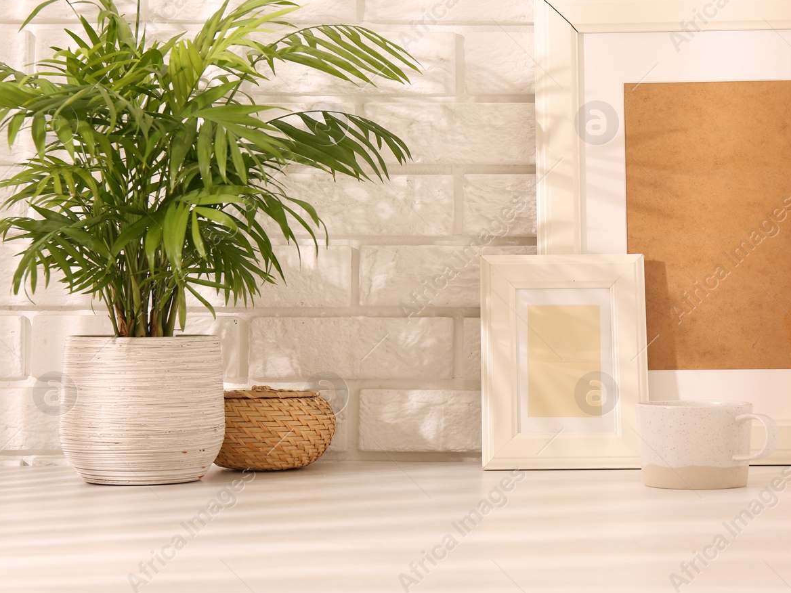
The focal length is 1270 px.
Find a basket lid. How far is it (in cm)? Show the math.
Location: (268, 392)
Edges: (225, 392), (318, 392)
Size in pixels = 318 - 225 = 93 px
True size: about 8.6 cm
Distance from the camera = focal length * true size / size in pixels = 1270 * 8.6 / 93 = 117.4 cm
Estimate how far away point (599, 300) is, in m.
1.204
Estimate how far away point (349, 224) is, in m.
1.276
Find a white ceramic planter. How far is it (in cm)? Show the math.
Location: (142, 408)
Edges: (60, 419), (223, 399)
Size in pixels = sqrt((223 - 60)^2 + (419 - 399)^2) = 164 px
True size: about 14.0 cm
Distance from the camera = focal length * true size / size in pixels = 1270 * 14.0 / 164 = 108.4 cm
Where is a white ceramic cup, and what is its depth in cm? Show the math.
Location: (699, 444)
Edges: (642, 446), (777, 441)
Size in pixels = sqrt((777 - 642)^2 + (446 - 441)^2) = 135 px
True size: about 11.2 cm
Distance from the camera = focal length * true size / size in pixels = 1270 * 11.2 / 135 = 105.4 cm
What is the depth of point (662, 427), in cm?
105.8
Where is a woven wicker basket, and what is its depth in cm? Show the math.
Location: (275, 428)
Edges: (225, 435), (335, 421)
Size in pixels = sqrt((335 - 225)^2 + (435 - 421)^2) = 111 px
True size: about 10.2 cm
Distance from the camera = focal length * true size / size in pixels = 1270 * 10.2 / 111 = 116.7 cm
